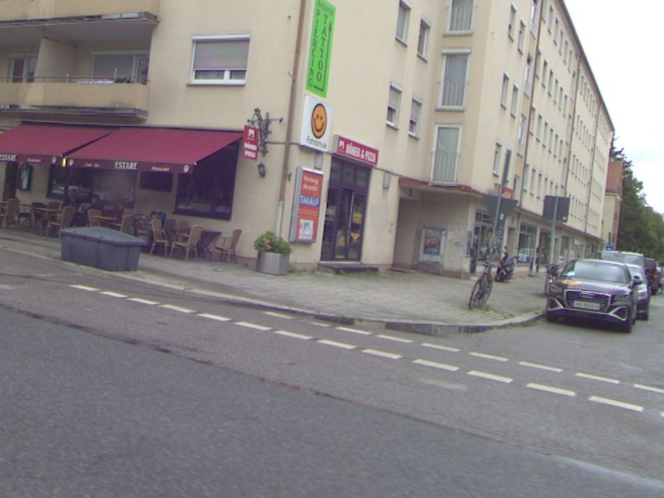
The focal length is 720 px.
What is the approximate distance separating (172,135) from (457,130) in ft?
38.9

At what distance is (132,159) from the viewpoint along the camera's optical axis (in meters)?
17.7

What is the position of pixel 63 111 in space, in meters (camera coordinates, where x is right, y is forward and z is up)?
(-8.31, 21.37, 4.09)

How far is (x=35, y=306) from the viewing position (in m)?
9.56

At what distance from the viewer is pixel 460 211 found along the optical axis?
26551mm

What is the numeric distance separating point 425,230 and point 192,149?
453 inches

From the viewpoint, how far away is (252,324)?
10.6 meters

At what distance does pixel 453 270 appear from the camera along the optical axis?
87.3 ft

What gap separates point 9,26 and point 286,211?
473 inches

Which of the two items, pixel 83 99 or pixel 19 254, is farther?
pixel 83 99

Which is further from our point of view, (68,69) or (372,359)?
(68,69)

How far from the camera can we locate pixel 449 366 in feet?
30.0

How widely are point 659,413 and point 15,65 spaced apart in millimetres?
24245

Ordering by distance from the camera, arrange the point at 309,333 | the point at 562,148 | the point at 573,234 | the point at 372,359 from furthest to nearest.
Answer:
the point at 573,234
the point at 562,148
the point at 309,333
the point at 372,359

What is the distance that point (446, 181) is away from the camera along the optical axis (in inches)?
1059

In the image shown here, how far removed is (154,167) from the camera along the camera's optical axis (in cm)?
1733

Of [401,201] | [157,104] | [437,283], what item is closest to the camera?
[157,104]

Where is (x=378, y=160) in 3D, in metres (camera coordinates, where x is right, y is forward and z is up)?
(1.47, 22.93, 2.73)

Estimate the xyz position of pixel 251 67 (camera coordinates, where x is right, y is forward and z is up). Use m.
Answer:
(-2.14, 18.88, 4.70)

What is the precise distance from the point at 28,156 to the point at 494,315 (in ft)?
43.0

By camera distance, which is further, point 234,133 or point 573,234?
point 573,234

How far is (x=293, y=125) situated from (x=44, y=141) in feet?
25.8

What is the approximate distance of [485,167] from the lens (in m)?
27.9
